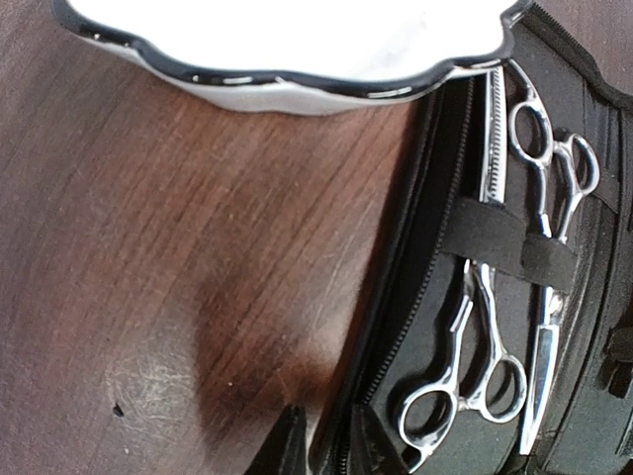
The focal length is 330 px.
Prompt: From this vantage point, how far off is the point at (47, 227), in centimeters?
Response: 8.2 centimeters

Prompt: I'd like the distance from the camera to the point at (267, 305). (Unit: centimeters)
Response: 9.9 centimeters

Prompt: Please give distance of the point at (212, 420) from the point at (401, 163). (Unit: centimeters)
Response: 10.6 centimeters

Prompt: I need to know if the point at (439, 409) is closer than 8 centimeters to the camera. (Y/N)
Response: N

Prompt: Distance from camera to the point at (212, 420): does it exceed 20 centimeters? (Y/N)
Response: N

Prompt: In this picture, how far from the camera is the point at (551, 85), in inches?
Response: 4.5 inches

